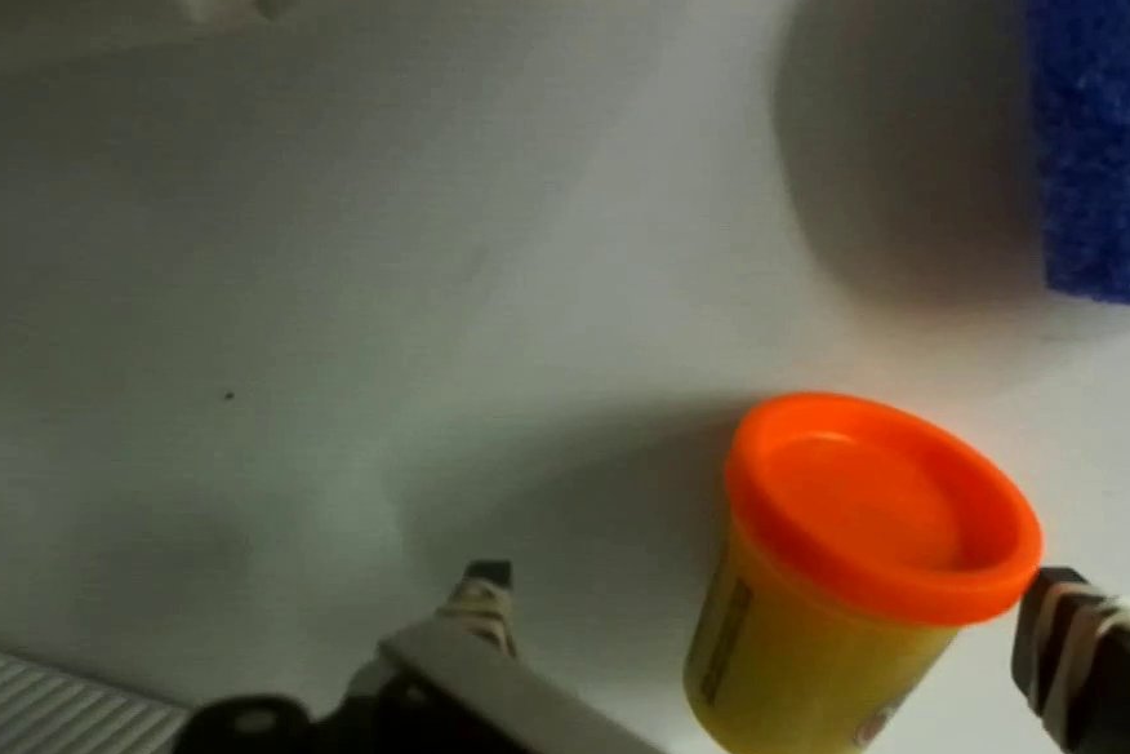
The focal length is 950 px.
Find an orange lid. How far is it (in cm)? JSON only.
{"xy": [880, 509], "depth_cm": 15.3}
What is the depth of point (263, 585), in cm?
23.5
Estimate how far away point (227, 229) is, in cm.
19.5
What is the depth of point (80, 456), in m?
0.233
